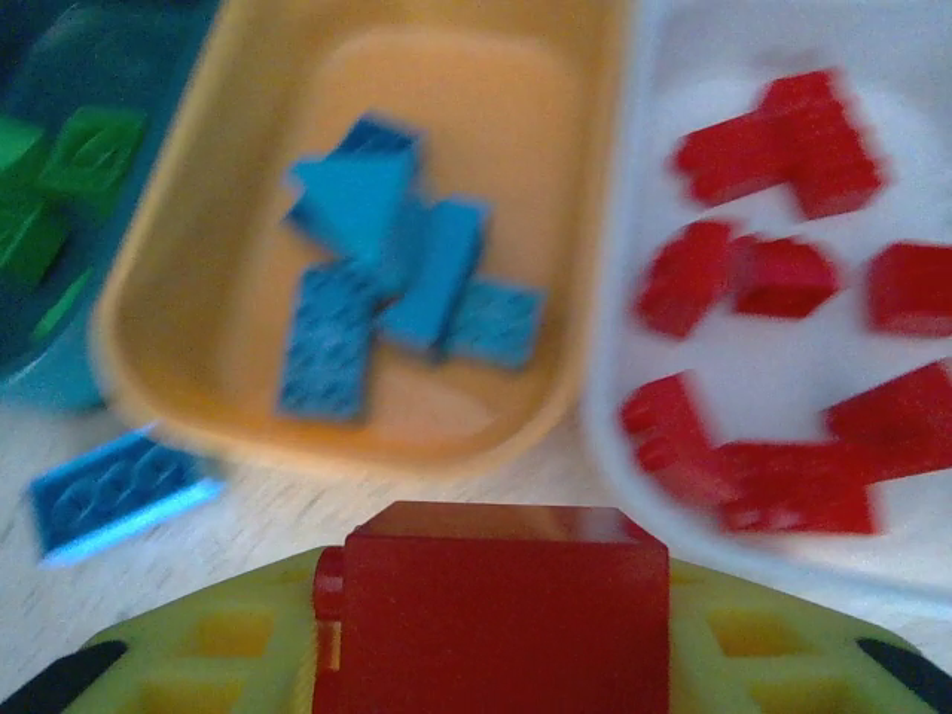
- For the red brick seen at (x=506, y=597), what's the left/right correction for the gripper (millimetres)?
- right 2 millimetres
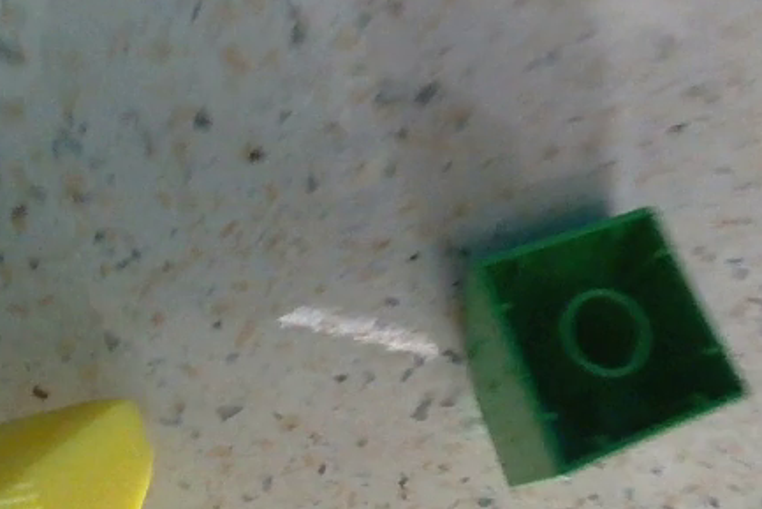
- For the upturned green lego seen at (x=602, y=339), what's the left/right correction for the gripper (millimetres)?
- right 22 millimetres
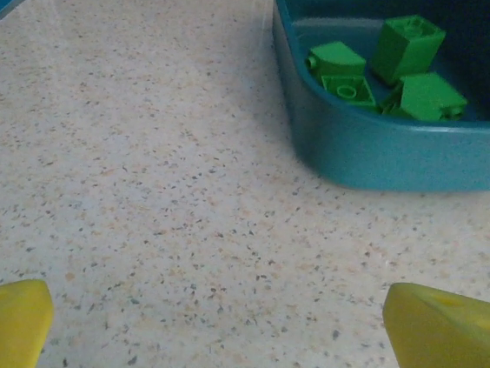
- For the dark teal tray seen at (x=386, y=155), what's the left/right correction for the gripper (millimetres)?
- right 85 millimetres
